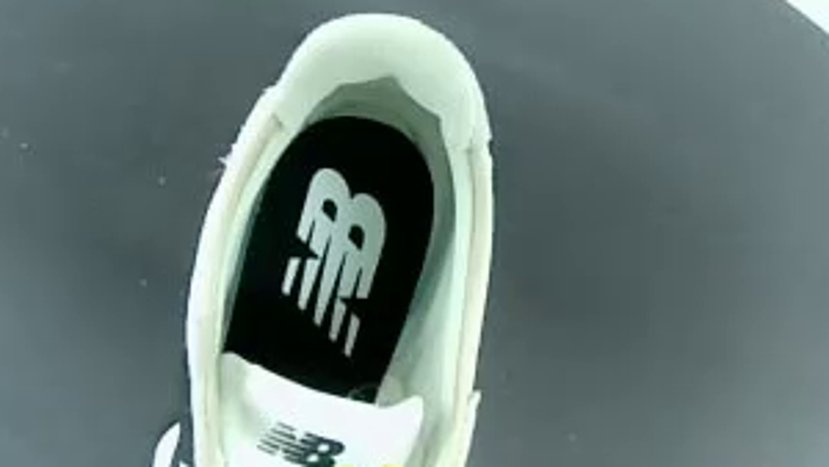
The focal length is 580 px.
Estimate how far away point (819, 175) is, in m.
0.238
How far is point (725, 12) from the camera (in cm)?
23.4
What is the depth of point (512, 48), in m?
0.233
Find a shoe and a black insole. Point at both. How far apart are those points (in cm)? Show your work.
Shoe: at (335, 305), depth ≈ 19.5 cm
Black insole: at (341, 219), depth ≈ 19.1 cm
Difference in the image plane ≈ 2.8 cm
Depth difference = 19.5 − 19.1 = 0.4 cm
Distance = √(difference in the image plane² + depth difference²) = √(2.8² + 0.4²) = 2.8 cm
